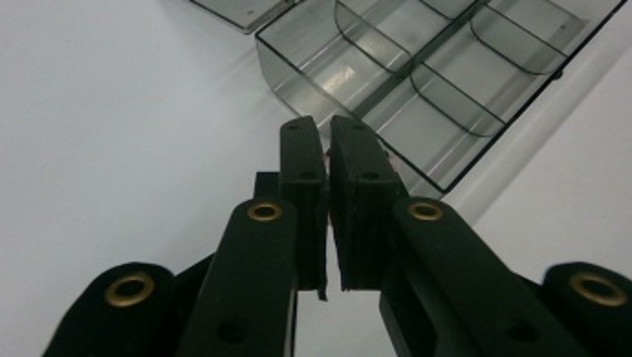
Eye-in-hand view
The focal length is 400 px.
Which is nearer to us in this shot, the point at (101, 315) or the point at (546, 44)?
point at (101, 315)
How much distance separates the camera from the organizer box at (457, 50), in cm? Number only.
25
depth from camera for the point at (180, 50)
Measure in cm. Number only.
25
